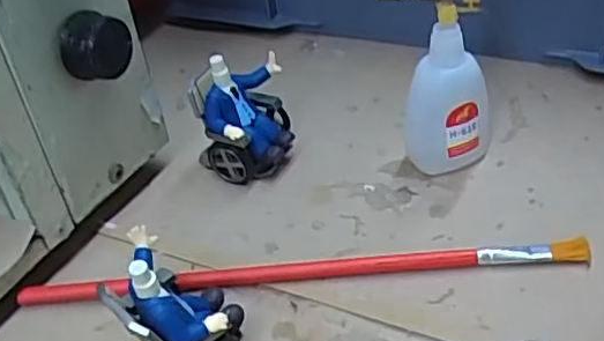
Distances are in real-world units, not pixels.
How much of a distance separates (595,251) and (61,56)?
257mm

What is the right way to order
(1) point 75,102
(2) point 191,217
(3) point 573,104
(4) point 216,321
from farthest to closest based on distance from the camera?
(3) point 573,104 > (2) point 191,217 > (1) point 75,102 > (4) point 216,321

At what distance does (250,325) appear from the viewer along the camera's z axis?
1.063 ft

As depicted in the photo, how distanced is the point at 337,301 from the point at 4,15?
0.188 meters

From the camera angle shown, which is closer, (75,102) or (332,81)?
(75,102)

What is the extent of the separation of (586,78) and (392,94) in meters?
0.118

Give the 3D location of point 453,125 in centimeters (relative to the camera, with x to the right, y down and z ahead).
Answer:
(7.7, -2.3, 37.3)

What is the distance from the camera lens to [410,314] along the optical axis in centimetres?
31.6

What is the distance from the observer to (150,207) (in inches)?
15.56

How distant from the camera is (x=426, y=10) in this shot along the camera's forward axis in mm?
477

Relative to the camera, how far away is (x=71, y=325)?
33.4 cm

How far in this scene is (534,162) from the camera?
0.388m

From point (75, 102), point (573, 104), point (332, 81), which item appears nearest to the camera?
point (75, 102)

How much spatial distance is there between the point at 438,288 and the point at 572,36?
20.2 cm

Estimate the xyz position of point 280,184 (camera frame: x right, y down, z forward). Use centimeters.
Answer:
(-1.2, 0.8, 39.9)

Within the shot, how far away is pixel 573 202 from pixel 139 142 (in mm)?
228

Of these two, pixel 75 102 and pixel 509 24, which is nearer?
pixel 75 102

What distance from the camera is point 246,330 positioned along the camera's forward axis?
32.1 centimetres

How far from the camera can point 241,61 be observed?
1.786 ft

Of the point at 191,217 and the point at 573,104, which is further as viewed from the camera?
the point at 573,104

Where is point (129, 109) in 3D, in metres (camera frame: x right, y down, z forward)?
(-0.090, -0.032, 0.383)

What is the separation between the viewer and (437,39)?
36.0 centimetres

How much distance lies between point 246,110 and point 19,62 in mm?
122
